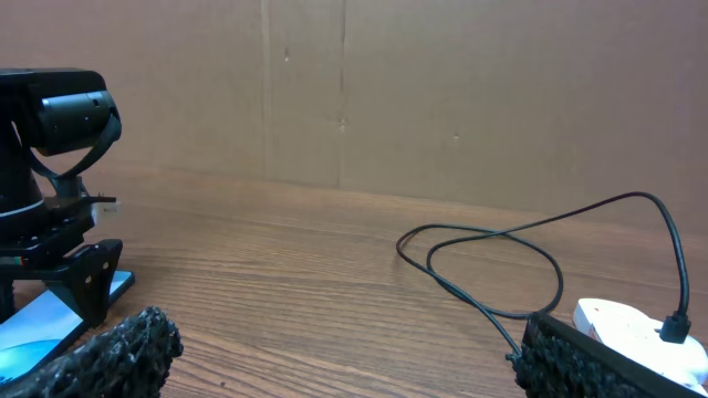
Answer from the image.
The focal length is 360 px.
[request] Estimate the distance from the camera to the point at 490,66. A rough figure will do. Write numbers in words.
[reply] Five hundred twenty-seven millimetres.
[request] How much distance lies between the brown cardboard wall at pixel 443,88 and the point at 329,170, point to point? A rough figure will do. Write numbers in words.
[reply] Two hundred thirty-eight millimetres.
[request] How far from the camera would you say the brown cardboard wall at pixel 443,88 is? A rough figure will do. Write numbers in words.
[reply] Five hundred fifty-five millimetres.
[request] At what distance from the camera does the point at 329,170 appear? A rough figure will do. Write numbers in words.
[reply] Six hundred fifty-one millimetres.
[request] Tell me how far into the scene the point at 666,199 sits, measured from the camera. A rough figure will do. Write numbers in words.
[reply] Five hundred thirty-one millimetres.
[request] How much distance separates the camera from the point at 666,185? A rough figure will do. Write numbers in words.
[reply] Five hundred twenty-five millimetres.
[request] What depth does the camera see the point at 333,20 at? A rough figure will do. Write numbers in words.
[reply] Five hundred fifty-eight millimetres.
